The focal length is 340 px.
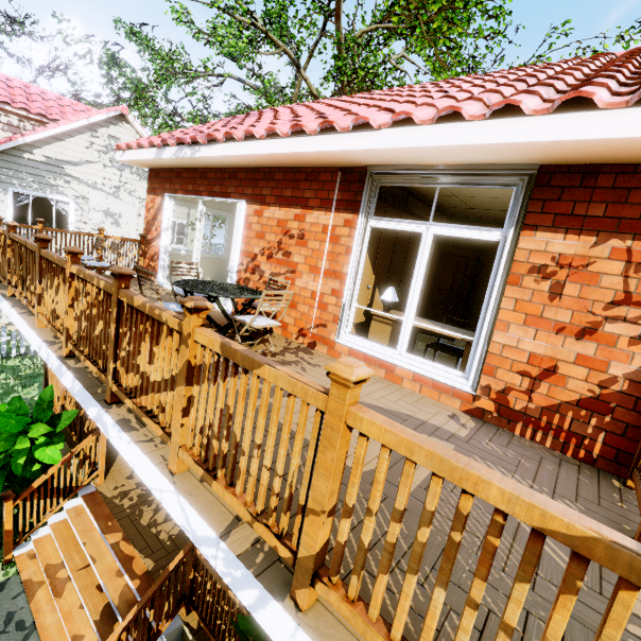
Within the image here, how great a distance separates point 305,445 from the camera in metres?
2.69

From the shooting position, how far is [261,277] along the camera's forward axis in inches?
234

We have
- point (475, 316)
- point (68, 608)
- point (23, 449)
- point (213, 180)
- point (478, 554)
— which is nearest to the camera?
point (478, 554)

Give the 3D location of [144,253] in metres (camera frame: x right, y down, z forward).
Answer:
(-4.48, -1.73, 8.73)

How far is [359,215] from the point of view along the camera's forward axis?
4599 millimetres

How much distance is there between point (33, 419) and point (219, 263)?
6377 mm

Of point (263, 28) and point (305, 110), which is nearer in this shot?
point (305, 110)

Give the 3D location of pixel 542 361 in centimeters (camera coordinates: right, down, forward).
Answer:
(222, 40, 335)

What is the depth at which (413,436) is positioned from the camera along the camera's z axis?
1.15 meters

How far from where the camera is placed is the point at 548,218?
3261mm

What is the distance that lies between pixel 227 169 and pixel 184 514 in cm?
605

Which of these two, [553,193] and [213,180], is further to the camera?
[213,180]

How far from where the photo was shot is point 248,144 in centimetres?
506

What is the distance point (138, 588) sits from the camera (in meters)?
4.41

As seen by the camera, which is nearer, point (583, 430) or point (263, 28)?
point (583, 430)

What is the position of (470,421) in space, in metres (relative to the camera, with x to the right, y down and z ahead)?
(1.62, 1.09, 3.65)

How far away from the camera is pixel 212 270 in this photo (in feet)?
34.2

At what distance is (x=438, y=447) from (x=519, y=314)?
2925 millimetres

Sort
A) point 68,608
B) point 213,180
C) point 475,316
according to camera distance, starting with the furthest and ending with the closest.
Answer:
point 475,316
point 213,180
point 68,608

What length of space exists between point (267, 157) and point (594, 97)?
3919 millimetres

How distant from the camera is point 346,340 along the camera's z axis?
190 inches

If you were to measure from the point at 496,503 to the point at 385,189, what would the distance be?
17.9 ft

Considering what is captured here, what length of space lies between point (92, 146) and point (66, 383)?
14.9 meters
